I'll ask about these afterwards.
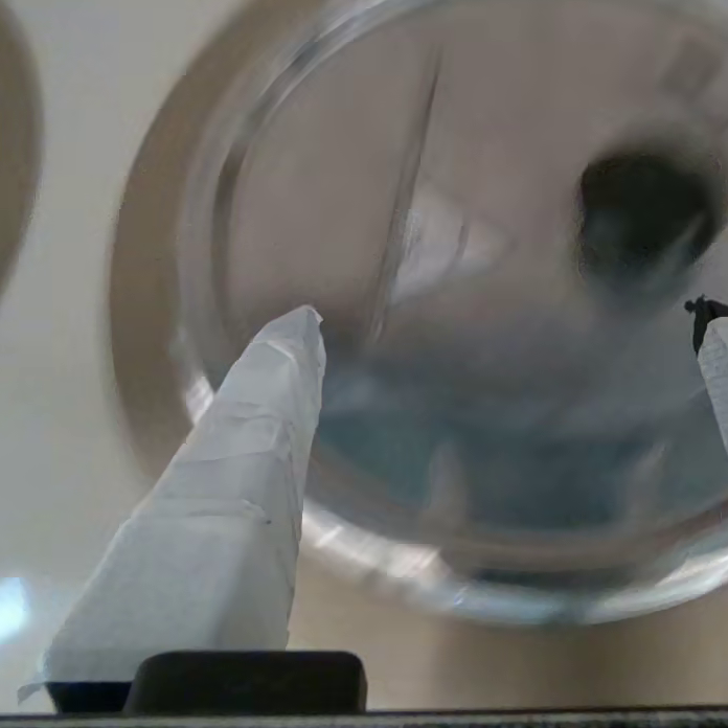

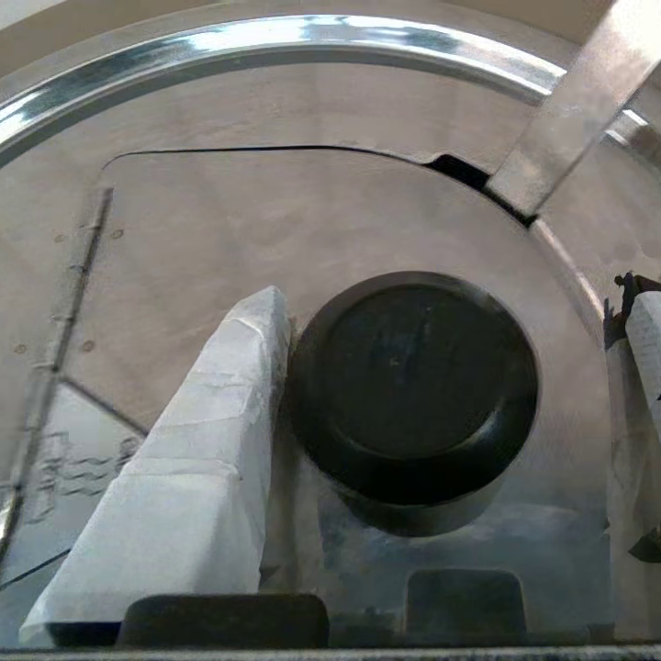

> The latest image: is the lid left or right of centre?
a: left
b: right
a
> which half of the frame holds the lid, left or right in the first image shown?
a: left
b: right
b
